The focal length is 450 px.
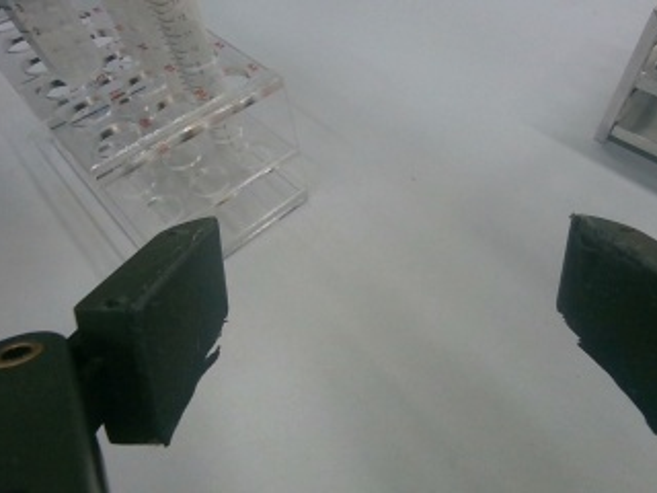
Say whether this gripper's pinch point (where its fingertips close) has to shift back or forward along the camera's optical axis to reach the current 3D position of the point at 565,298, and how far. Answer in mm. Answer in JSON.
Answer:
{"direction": "back", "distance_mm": 18}

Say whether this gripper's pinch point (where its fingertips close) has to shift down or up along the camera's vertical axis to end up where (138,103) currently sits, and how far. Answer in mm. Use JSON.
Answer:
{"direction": "up", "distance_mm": 61}

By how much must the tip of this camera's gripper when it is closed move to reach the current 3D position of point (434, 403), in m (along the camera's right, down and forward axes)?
(0.023, 0.053, 0.055)

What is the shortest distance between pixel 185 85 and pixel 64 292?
0.374ft

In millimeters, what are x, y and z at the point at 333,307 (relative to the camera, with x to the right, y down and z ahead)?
(3, 26, 195)

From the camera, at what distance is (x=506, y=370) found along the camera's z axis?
0.17 metres

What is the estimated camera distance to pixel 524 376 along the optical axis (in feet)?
0.55

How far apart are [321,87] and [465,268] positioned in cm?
15.7

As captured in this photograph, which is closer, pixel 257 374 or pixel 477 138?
pixel 257 374

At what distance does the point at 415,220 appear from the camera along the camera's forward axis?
8.55 inches

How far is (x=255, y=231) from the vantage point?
0.732ft

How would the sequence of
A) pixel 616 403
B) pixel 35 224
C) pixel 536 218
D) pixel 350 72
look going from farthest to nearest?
pixel 350 72
pixel 35 224
pixel 536 218
pixel 616 403

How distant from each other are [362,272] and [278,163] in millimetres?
63

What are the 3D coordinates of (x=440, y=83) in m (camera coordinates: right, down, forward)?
(0.071, -0.103, 0.278)

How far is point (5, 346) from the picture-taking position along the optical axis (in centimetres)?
6.9

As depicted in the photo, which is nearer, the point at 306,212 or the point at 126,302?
the point at 126,302

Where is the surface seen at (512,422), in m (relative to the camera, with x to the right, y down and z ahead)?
(0.067, 0.064, 0.158)

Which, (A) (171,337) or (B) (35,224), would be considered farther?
(B) (35,224)

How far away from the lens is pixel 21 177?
0.868 feet

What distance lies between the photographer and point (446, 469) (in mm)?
152

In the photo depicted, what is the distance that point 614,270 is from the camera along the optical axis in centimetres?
7.8

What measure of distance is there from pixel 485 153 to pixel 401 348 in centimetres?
12.3

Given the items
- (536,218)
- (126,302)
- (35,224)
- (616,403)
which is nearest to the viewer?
(126,302)

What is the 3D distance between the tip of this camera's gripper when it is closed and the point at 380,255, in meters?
0.10

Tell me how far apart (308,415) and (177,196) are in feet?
0.36

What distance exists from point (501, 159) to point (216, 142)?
0.15 metres

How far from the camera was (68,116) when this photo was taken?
180mm
